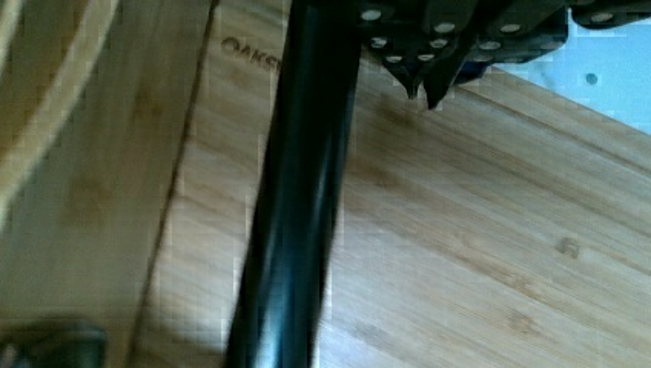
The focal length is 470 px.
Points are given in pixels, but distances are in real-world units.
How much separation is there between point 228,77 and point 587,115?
0.157 m

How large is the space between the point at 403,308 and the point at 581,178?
95mm

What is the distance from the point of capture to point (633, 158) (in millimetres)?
206

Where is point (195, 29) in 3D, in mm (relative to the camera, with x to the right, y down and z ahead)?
(-58, -63, 200)

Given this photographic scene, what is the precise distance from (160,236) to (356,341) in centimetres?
8.6

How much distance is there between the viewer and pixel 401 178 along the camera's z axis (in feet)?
0.647

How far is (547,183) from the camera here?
0.659 feet

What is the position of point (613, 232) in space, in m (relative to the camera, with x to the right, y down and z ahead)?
(0.117, 0.022, 0.198)

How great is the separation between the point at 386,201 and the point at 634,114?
0.401 feet

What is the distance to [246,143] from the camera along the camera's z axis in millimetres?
194

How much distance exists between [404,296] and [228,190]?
81 mm

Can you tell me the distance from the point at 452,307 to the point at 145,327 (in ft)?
0.384

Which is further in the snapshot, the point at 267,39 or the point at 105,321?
the point at 267,39

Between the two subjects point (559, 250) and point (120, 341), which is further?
point (559, 250)

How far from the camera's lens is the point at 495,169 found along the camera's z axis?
7.90 inches

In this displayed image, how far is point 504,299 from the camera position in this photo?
189 millimetres

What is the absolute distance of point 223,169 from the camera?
191mm

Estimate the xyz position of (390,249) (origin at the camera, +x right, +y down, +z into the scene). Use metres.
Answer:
(0.023, 0.028, 0.190)

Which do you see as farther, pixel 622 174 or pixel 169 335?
pixel 622 174

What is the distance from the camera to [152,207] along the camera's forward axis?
0.610 feet

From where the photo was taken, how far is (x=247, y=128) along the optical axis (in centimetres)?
19.5
